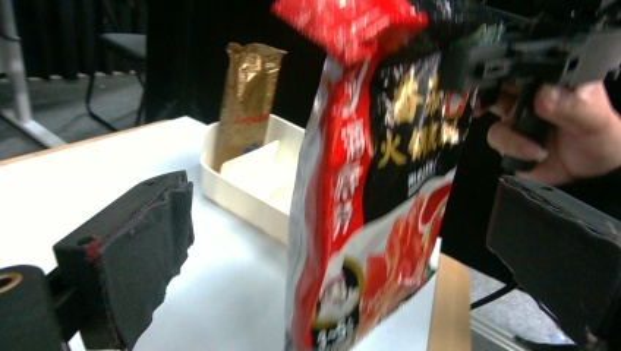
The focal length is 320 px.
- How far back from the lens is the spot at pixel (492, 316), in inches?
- Approximately 49.2 inches.
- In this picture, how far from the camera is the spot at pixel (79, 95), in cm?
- I'd estimate 188.4 centimeters.
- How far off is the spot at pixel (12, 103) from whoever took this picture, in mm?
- I'd estimate 1431 millimeters.
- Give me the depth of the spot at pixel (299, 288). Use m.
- That's 0.169 meters.
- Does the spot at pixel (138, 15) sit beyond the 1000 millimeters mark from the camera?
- yep
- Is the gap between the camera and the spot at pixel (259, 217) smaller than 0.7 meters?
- yep
